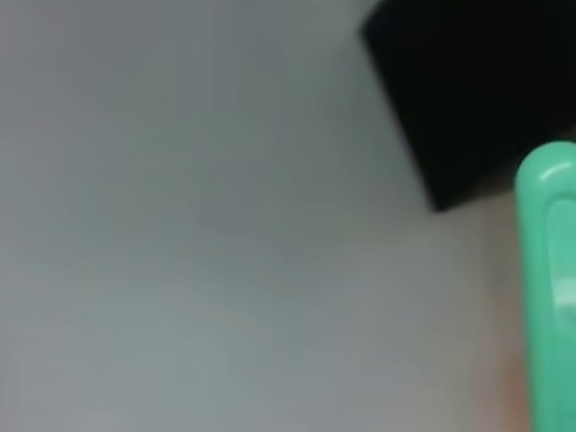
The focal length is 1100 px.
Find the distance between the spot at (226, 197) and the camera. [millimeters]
353

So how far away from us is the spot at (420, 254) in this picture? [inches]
14.3

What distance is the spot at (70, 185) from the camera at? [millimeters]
342

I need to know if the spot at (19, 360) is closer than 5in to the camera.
no

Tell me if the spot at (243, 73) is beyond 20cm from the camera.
yes

